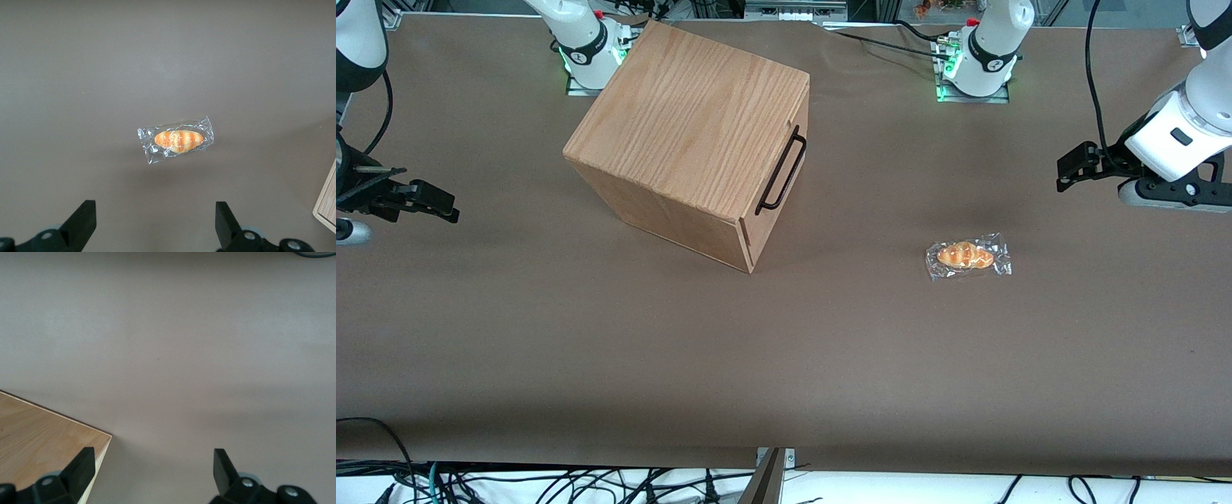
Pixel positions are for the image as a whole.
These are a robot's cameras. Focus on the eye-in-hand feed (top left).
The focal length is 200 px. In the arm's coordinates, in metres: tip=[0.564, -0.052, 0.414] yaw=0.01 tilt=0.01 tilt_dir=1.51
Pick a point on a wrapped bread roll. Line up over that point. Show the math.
Wrapped bread roll: pixel (177, 140)
Where the gripper would land: (164, 124)
Error right in the image ≈ 0.036 m
Error up in the image ≈ -0.039 m
Image right, in the arm's axes = (cos(yaw), sin(yaw)) = (cos(0.01), sin(0.01)) = (1.000, 0.010)
Image up, in the arm's axes = (-sin(yaw), cos(yaw)) = (-0.010, 1.000)
Move = error right * image right + error up * image up = 0.036 * (1.000, 0.010) + (-0.039) * (-0.010, 1.000) = (0.036, -0.039) m
Goal = tip + move = (0.564, -0.052) + (0.036, -0.039) = (0.600, -0.091) m
Length of the move = sqrt(0.036^2 + (-0.039)^2) = 0.053 m
Lined up before moving (within 0.02 m)? 0.053 >= 0.02, so no
